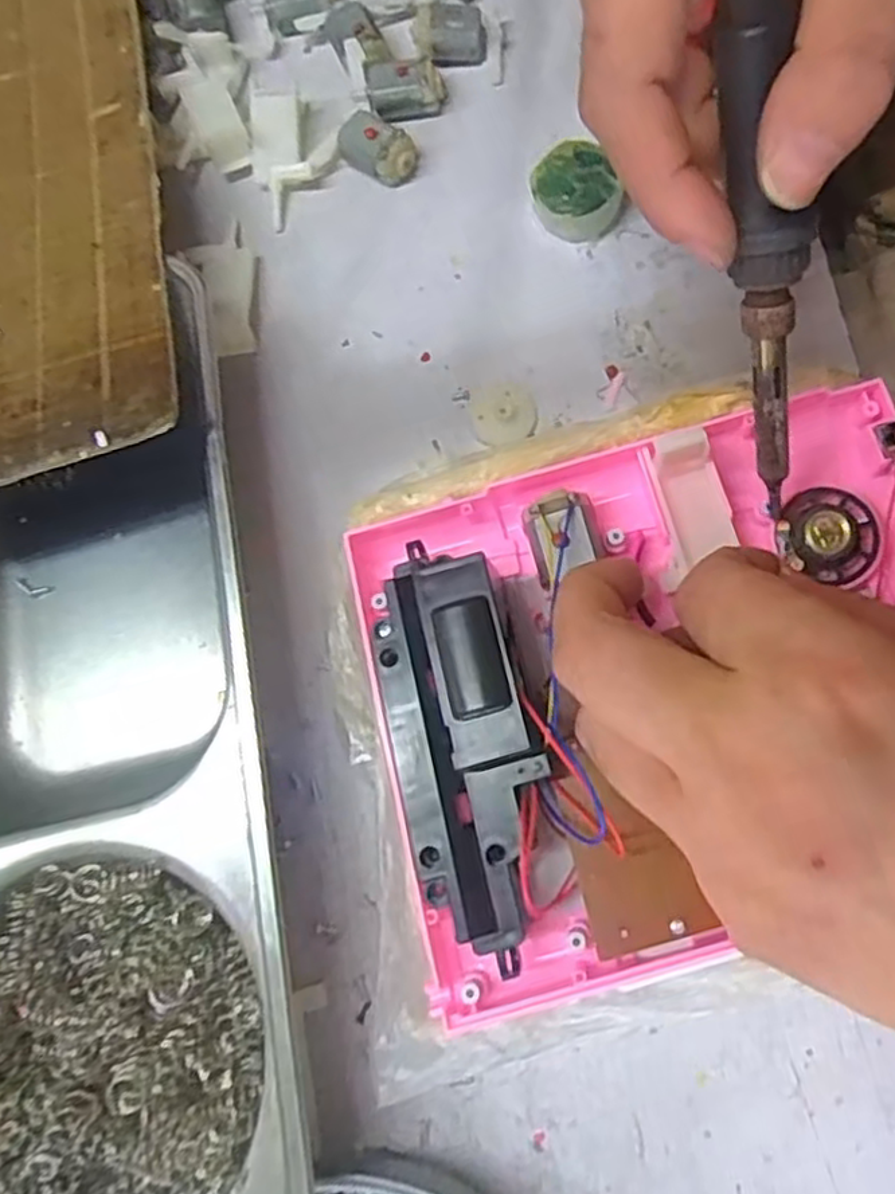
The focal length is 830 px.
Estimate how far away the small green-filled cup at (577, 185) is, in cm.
30.8
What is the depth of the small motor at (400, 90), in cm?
32.5
